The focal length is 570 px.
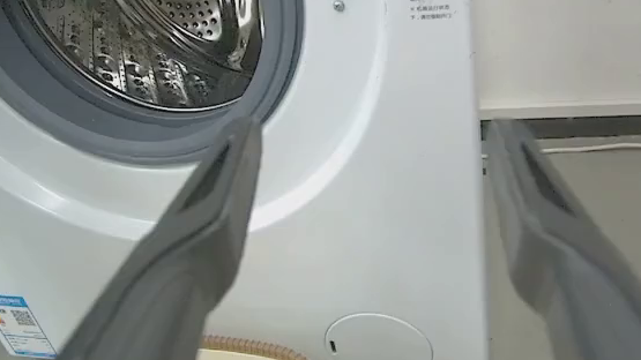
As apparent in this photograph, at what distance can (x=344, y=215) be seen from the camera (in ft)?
1.71

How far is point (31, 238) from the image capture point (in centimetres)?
64.2

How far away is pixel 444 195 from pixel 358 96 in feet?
0.37

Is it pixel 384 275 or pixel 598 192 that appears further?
pixel 598 192

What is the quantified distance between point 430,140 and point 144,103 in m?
0.33

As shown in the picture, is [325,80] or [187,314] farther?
[325,80]

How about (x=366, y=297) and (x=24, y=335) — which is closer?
(x=366, y=297)

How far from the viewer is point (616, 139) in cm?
96.8

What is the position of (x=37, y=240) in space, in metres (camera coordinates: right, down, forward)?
(-0.304, 0.063, 0.642)

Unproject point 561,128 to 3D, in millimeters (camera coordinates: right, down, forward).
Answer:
(435, -92, 992)

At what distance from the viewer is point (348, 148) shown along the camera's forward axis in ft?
1.58

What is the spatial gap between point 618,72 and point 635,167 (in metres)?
0.16

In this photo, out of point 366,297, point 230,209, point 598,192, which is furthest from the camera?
point 598,192

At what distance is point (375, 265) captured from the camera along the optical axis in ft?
1.80

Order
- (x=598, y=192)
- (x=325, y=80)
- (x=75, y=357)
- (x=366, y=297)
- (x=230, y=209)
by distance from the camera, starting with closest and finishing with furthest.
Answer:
(x=75, y=357) < (x=230, y=209) < (x=325, y=80) < (x=366, y=297) < (x=598, y=192)

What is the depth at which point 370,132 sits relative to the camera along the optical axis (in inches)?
18.16

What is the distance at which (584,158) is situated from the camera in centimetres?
95.9

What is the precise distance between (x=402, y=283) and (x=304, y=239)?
0.338 ft

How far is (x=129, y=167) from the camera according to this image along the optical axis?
575 mm

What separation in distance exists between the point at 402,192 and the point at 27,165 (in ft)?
1.28

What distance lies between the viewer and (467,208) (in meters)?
0.48

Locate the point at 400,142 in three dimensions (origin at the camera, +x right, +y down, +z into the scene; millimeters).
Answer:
(65, -31, 460)

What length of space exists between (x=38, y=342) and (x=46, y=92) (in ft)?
1.16
